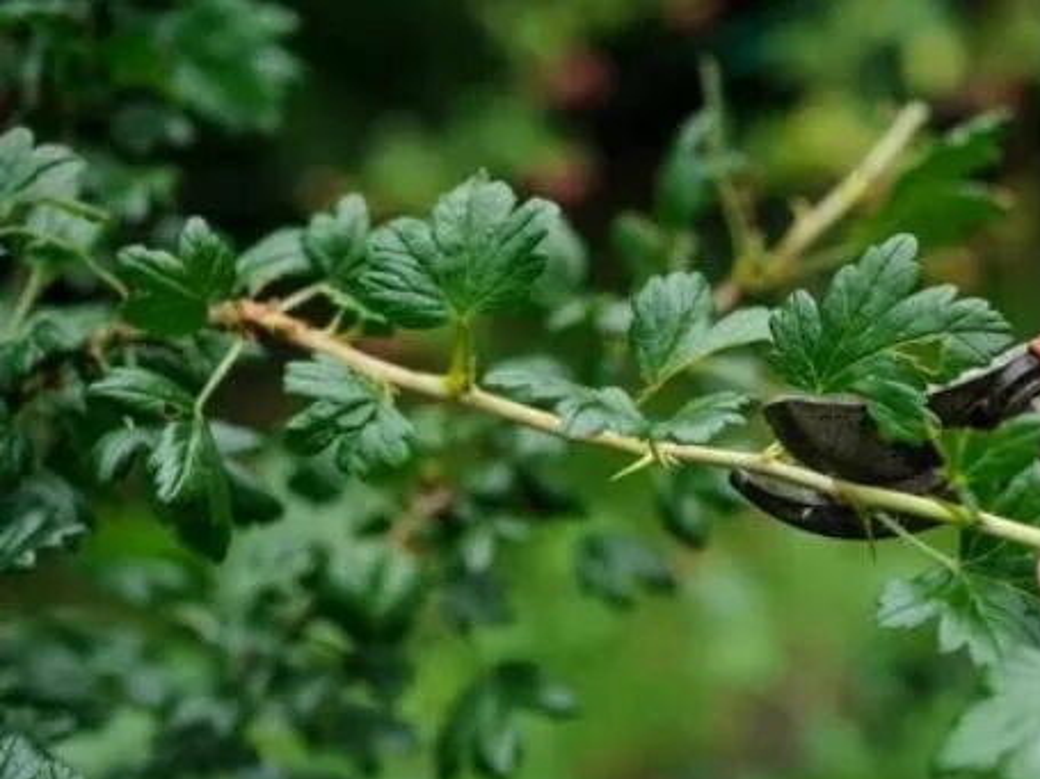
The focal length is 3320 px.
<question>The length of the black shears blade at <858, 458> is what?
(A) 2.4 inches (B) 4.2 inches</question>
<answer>A</answer>
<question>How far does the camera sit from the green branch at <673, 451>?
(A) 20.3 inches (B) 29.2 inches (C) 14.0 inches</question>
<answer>B</answer>
